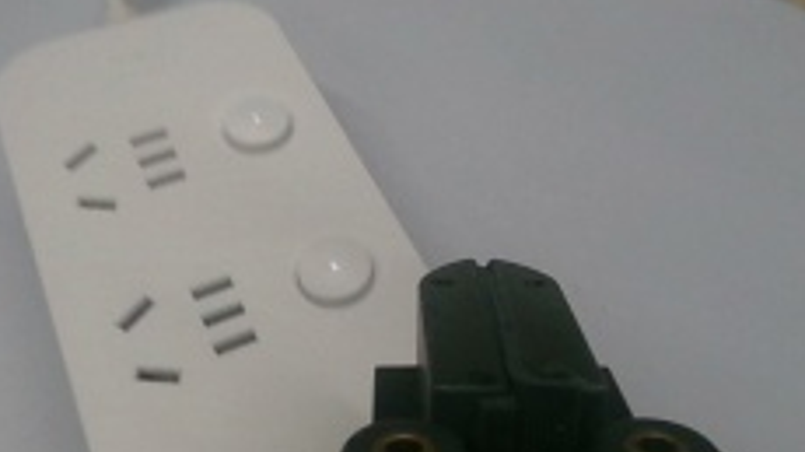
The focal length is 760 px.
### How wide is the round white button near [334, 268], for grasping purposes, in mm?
14 mm

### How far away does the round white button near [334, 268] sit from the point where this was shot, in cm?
14.5 cm

